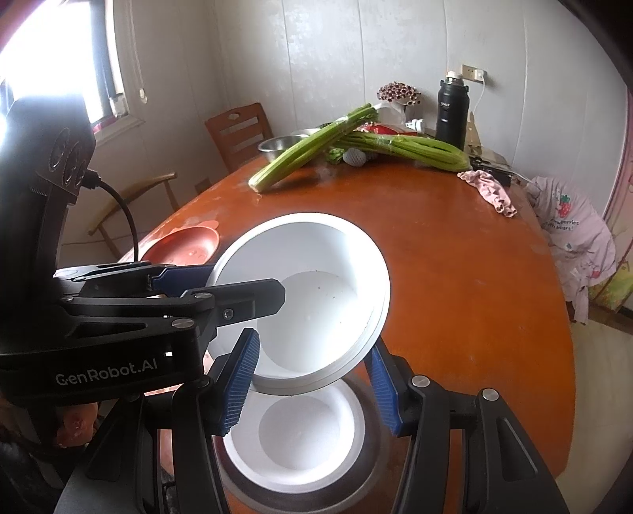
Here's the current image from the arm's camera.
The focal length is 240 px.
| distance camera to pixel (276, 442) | 18.1 cm. |
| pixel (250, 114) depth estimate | 115.8 cm. |
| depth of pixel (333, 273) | 16.7 cm. |
